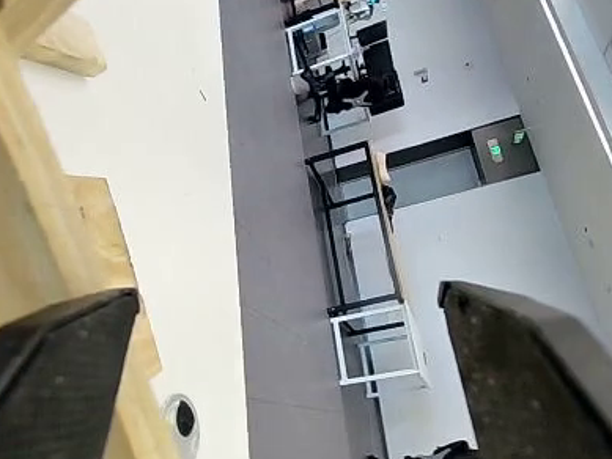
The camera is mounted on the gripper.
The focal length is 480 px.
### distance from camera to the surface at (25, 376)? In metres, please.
0.063

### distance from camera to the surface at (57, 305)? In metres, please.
0.079

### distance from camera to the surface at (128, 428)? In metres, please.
0.094

